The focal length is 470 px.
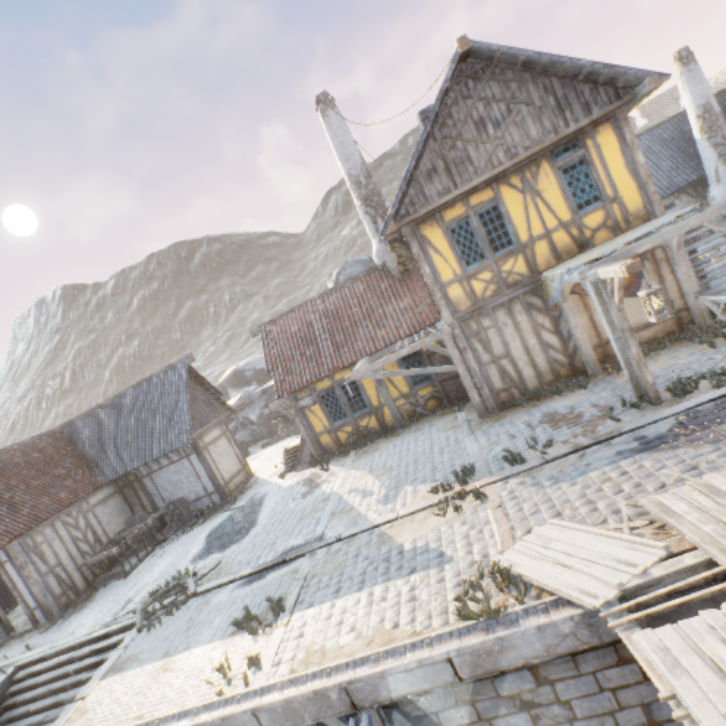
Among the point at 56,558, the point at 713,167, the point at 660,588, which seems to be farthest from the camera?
the point at 713,167

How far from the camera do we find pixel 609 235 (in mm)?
12847

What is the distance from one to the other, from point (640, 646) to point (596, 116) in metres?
12.0

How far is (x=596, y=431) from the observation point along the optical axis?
9821 millimetres

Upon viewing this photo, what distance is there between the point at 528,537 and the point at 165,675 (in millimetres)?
6922

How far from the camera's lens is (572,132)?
12.4m

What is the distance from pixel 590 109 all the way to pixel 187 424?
51.8 ft

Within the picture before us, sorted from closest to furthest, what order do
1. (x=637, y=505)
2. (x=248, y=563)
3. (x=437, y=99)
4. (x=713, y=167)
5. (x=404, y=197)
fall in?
(x=637, y=505) → (x=248, y=563) → (x=437, y=99) → (x=404, y=197) → (x=713, y=167)

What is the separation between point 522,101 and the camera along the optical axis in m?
12.4

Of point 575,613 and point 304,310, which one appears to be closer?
point 575,613

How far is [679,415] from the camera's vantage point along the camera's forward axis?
895 centimetres

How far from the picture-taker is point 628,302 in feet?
42.8

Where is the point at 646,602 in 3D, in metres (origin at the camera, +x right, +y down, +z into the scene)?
(2.96, 2.53, 5.00)

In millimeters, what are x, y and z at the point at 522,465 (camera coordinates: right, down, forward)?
(3216, 2116, 9663)

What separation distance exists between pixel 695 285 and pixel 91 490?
67.0ft

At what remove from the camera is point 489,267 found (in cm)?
1328

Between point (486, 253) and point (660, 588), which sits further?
point (486, 253)

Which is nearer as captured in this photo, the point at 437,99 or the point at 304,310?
the point at 437,99

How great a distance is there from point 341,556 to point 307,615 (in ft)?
5.61

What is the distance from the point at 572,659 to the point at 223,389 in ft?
129

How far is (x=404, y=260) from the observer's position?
17.9 m

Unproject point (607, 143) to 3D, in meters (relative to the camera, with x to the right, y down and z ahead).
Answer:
(6.02, -5.40, 12.56)

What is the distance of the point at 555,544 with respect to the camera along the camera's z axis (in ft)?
21.6
